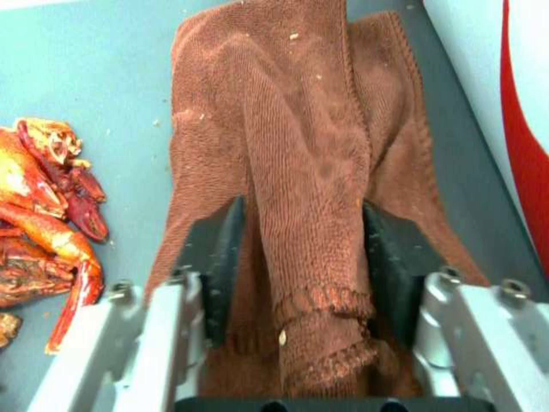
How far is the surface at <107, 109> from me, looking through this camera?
18.9 centimetres

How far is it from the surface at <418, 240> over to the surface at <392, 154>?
4.7 centimetres

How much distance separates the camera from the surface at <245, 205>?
12.1 centimetres

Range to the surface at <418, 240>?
9.2 centimetres

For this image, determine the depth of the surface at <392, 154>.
13.0 centimetres

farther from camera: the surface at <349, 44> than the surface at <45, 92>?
No

